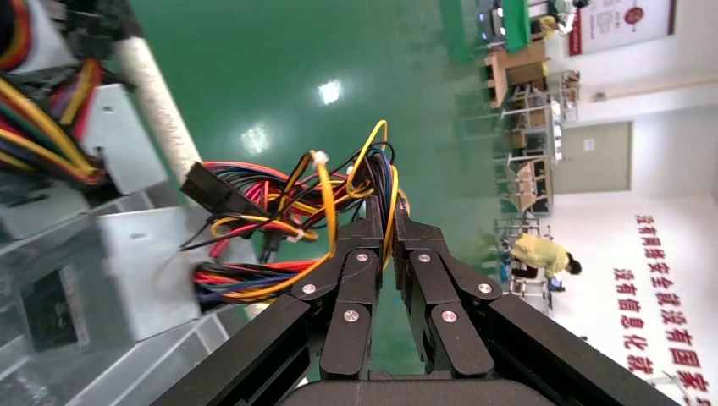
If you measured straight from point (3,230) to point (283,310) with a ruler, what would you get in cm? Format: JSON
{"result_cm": 18.1}
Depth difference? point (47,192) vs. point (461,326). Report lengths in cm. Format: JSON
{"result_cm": 10.5}
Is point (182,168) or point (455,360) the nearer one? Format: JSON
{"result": "point (455,360)"}
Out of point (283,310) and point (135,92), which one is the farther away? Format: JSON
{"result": "point (135,92)"}
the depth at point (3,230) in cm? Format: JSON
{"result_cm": 18.2}
